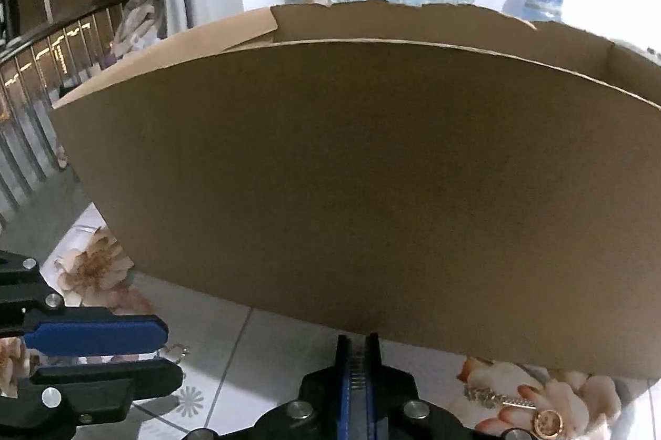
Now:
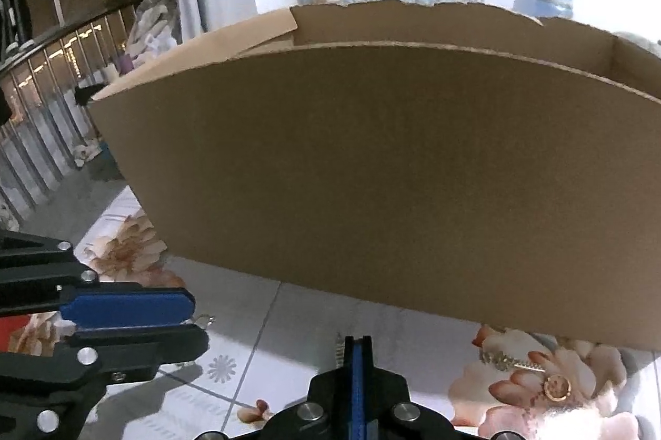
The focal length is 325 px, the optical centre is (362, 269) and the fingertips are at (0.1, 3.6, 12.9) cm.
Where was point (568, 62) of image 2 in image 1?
[563, 65]
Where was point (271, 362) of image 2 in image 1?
[240, 397]
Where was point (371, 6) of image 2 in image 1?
[355, 5]
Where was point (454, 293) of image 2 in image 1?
[442, 320]
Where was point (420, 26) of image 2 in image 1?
[406, 26]
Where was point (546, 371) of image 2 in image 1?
[536, 407]
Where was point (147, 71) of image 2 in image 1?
[117, 72]
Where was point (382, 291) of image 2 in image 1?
[362, 319]
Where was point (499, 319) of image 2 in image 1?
[486, 352]
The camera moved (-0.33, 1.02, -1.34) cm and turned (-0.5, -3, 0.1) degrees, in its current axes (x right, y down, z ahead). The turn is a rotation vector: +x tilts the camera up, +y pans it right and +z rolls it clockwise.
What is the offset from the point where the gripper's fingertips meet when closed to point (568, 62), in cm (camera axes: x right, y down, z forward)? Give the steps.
In image 1: (563, 65)
Lens distortion: too large to triangulate
Estimated depth ≈ 18.4 cm
Right of the camera ≈ 16.7 cm
Down from the camera ≈ -16.9 cm
From the fingertips = (right, down, depth) − fingertips = (16.7, -16.9, 18.4) − (0.1, 3.6, 12.9) = (16.6, -20.5, 5.5) cm
If I closed now, would that point be between the fingertips? no
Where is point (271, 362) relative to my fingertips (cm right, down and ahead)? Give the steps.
In image 1: (240, 397)
Lens distortion: too large to triangulate
Estimated depth ≈ 13.3 cm
Right of the camera ≈ -4.0 cm
Down from the camera ≈ 4.1 cm
From the fingertips = (right, down, depth) − fingertips = (-4.0, 4.1, 13.3) − (0.1, 3.6, 12.9) = (-4.1, 0.5, 0.4) cm
If I closed now, would that point be between the fingertips? maybe
